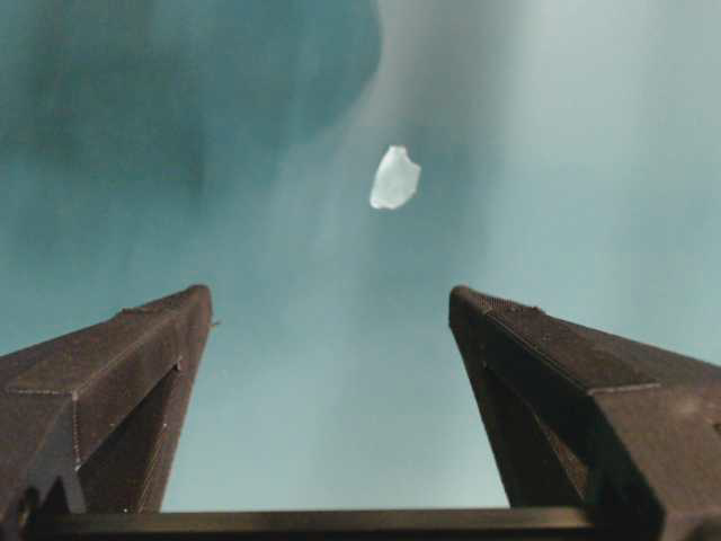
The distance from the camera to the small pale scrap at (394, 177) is 200 millimetres.
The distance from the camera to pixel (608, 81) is 207 millimetres.
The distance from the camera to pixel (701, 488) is 81 millimetres.
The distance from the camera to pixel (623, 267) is 207 millimetres.
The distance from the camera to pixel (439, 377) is 201 millimetres.
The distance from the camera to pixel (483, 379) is 146 millimetres.
